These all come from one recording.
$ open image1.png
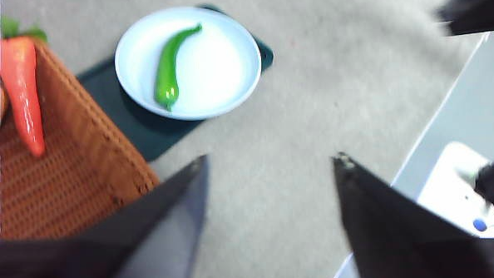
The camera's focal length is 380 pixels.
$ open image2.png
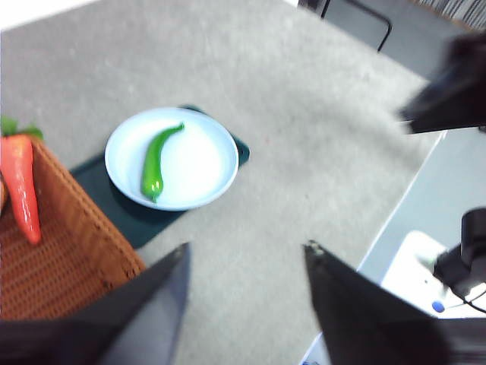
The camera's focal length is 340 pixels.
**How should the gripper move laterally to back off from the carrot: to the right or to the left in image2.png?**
Right

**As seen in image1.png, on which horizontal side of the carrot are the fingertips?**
Right

